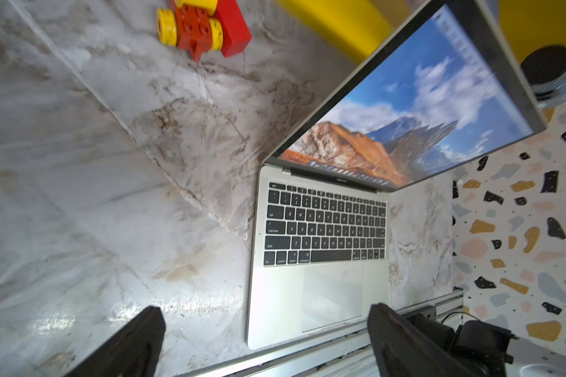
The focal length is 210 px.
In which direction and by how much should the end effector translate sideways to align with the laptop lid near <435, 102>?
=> For the laptop lid near <435, 102>: 15.6 cm right.
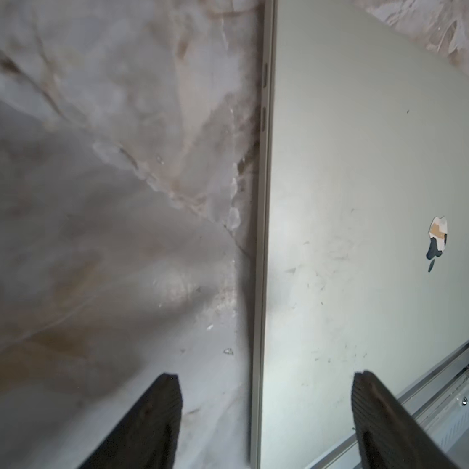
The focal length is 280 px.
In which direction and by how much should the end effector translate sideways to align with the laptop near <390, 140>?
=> For the laptop near <390, 140>: 7.1 cm right.
